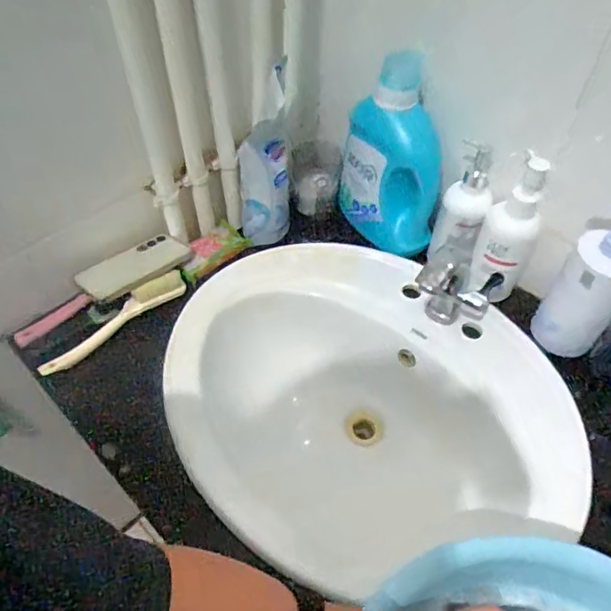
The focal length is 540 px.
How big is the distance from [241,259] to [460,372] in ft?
1.160

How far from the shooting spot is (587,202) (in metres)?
0.700

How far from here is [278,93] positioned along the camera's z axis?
66.7 cm

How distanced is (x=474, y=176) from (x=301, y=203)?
0.265 metres

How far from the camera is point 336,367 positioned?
0.799 metres

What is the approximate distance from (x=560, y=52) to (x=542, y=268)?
0.896 feet

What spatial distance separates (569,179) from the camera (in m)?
0.691

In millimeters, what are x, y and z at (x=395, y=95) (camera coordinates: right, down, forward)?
(118, -276, 705)

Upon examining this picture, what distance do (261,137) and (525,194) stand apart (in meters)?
0.347

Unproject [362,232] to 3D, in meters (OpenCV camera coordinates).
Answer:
(0.089, -0.114, 0.840)

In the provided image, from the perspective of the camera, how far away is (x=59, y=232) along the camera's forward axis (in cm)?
68.7

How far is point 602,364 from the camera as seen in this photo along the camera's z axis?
27.44 inches

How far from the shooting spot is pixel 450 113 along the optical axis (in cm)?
70.3

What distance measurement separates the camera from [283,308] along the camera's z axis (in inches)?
30.51

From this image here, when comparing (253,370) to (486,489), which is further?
(253,370)

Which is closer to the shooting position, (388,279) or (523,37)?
(523,37)

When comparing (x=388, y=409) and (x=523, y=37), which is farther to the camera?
(x=388, y=409)

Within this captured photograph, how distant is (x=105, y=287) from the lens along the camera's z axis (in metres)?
0.734

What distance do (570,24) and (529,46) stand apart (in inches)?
2.00

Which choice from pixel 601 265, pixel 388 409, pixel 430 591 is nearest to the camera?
pixel 430 591

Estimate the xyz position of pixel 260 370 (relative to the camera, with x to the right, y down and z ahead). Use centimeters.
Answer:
(-6.7, 9.6, 79.4)

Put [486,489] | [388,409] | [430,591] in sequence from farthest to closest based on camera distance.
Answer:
1. [388,409]
2. [486,489]
3. [430,591]

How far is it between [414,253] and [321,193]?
0.571 ft
